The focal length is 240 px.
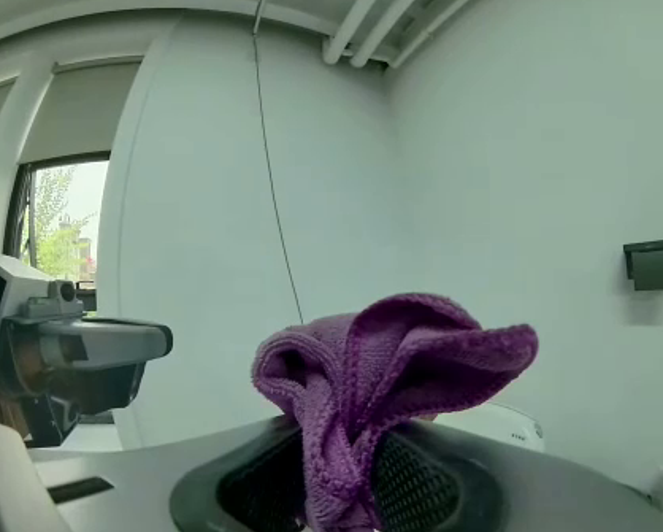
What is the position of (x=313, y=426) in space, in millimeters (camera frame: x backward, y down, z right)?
(-70, 54, -7)

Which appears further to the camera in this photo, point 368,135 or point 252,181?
point 368,135

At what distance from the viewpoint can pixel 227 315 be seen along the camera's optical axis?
3.091ft

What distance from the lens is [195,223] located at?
0.947 metres

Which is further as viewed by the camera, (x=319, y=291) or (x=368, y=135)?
(x=368, y=135)

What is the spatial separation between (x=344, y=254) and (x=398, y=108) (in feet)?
3.722

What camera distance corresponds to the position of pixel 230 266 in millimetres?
982

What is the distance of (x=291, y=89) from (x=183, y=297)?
4.118 feet

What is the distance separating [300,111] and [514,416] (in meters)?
1.665

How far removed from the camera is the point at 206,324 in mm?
901

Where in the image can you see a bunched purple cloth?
(376, 366)

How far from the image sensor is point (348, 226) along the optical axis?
1.250 meters

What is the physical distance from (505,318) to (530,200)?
1.633 ft

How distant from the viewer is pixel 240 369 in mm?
922

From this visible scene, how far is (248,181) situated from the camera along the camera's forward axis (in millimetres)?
1067

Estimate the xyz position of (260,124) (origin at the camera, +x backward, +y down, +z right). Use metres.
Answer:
(-1.135, -0.729, -0.361)

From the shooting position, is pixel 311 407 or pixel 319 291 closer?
pixel 311 407

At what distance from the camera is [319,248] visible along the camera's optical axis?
1162 mm
